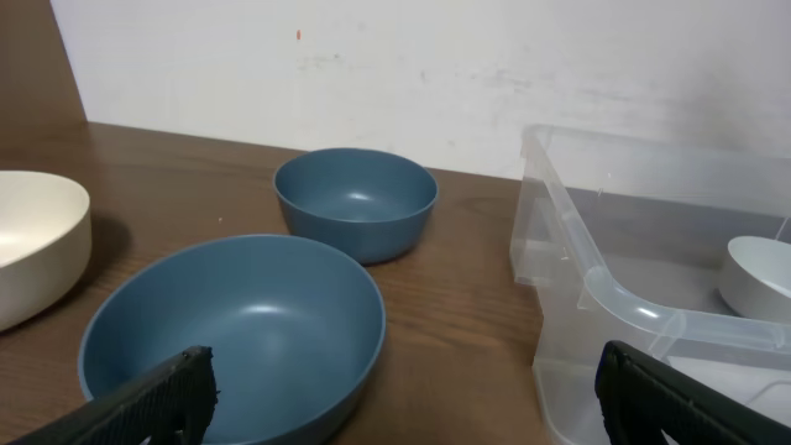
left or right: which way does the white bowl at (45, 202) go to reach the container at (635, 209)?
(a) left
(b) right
(b) right
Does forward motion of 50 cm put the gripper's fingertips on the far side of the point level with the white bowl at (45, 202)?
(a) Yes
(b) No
(a) Yes
